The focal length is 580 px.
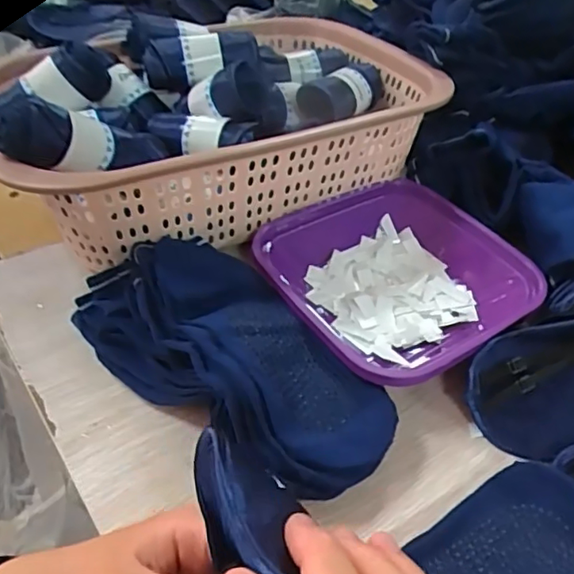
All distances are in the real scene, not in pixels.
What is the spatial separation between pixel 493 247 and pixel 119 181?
296 mm

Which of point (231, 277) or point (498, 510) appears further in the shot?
point (231, 277)

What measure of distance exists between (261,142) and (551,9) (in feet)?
1.108

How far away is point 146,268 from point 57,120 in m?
0.114

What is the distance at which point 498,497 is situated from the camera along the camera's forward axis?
1.104 feet

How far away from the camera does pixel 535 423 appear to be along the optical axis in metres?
0.363

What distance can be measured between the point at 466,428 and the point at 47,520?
0.294 metres

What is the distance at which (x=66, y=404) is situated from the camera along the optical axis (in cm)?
39.2

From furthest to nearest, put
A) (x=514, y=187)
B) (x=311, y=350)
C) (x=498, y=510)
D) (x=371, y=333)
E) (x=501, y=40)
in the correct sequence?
(x=501, y=40)
(x=514, y=187)
(x=371, y=333)
(x=311, y=350)
(x=498, y=510)

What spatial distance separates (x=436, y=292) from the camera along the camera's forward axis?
46.9 centimetres

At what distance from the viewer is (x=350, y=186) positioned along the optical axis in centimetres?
51.7

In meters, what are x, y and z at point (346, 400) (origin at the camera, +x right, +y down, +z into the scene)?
(0.038, 0.072, 0.362)

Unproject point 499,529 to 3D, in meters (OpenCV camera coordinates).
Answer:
(0.124, 0.141, 0.325)

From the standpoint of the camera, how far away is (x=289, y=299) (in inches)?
16.54

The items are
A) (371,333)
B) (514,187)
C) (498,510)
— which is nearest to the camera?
(498,510)

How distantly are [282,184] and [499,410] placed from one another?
0.241m

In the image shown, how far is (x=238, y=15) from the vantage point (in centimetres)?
79.0

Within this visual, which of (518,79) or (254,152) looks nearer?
(254,152)

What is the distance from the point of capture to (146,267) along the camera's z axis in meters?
0.416

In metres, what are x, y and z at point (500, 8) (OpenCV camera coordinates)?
(0.213, -0.277, 0.564)

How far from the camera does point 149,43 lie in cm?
58.2

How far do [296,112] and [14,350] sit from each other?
334 mm

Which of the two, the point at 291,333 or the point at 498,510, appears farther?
the point at 291,333
